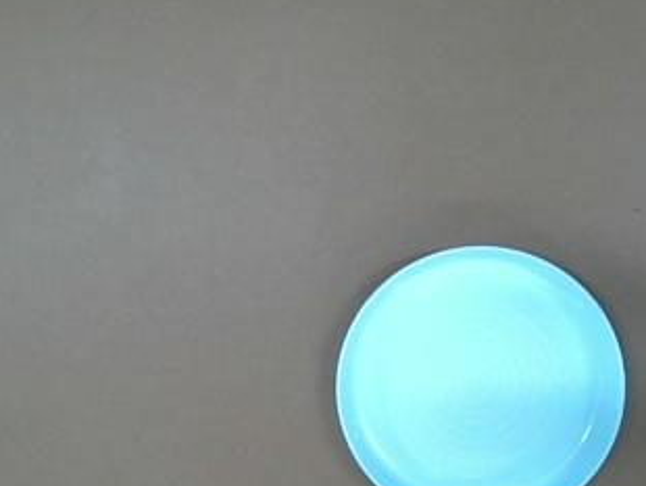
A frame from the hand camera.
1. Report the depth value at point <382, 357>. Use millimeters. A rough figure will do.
That's 529 mm.
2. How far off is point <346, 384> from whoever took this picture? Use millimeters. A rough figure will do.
527 mm, roughly.
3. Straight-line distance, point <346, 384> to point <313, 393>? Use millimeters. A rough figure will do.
The distance is about 28 mm.
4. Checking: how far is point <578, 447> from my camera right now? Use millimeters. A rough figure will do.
Roughly 513 mm from the viewpoint.
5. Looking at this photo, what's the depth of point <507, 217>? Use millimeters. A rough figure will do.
About 528 mm.
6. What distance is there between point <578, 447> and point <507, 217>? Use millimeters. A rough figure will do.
156 mm
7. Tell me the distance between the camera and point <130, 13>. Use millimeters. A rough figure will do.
It's roughly 553 mm from the lens.
